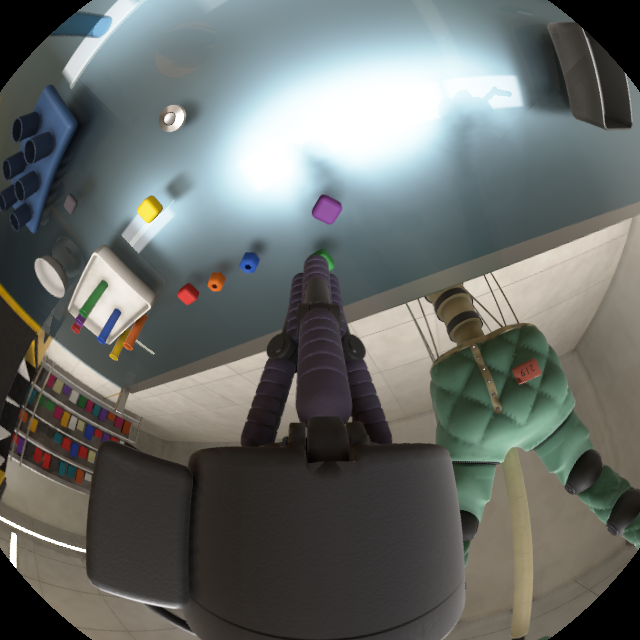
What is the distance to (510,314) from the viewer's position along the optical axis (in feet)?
5.25

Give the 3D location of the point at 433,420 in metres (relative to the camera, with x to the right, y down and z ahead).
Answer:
(1.696, 1.501, 3.042)

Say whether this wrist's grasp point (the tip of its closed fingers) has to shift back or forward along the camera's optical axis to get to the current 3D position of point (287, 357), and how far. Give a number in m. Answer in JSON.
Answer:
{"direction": "back", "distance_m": 0.030}

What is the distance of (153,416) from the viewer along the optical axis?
11.713 ft

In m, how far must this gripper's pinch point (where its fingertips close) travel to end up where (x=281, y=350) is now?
0.05

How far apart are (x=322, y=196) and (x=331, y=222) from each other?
2.7 centimetres

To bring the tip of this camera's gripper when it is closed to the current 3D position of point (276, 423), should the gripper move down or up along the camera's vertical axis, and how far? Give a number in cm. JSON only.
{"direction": "down", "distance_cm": 6.0}

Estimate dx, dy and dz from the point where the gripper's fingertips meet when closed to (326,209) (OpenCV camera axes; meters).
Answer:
(0.008, -0.083, 0.073)

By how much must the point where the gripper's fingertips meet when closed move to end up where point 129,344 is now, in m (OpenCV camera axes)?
(-0.287, 0.056, 0.147)

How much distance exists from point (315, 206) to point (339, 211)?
2.3 cm

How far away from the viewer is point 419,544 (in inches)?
1.01

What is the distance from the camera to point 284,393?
9.4 centimetres

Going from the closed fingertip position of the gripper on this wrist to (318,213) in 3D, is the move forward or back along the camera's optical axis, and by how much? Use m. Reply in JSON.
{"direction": "forward", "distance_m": 0.076}

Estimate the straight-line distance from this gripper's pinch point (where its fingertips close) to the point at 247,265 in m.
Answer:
0.16

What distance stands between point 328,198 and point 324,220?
22 mm

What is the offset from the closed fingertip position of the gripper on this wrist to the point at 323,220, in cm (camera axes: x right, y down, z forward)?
(0.6, -7.6, 8.2)

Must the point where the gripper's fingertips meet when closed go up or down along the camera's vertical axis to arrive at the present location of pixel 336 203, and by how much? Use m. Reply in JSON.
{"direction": "up", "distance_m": 0.089}

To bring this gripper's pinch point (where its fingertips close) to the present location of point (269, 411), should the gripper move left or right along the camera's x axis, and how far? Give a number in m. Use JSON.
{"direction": "left", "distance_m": 0.018}

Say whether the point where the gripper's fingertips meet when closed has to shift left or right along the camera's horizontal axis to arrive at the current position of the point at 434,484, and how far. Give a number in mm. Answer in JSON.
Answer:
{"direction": "right", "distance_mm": 25}

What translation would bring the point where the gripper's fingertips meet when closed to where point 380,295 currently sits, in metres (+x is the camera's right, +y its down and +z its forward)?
(0.091, -0.017, 0.209)
